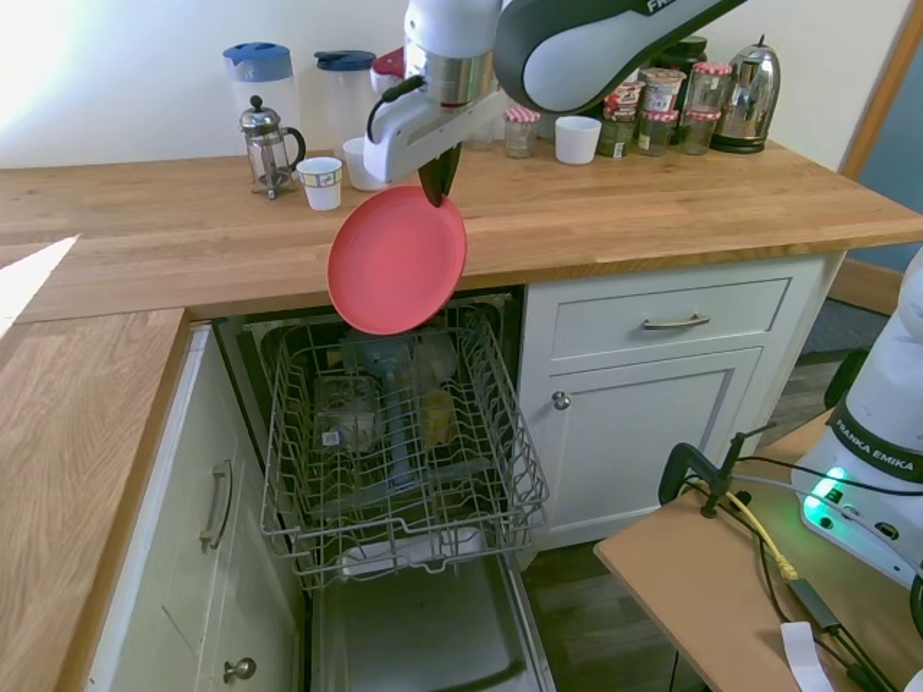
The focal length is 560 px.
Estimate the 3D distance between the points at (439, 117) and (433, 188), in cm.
10.5
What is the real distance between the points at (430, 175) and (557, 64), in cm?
26.1
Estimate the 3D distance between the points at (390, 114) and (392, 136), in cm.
2.0
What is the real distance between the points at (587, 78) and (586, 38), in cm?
2.8
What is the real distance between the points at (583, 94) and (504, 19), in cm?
8.1
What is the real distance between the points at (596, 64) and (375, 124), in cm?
21.2
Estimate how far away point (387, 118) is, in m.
0.524
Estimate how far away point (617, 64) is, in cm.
41.1
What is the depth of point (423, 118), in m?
0.543
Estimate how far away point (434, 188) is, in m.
0.662
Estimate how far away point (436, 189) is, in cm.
66.6
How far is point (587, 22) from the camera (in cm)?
38.5
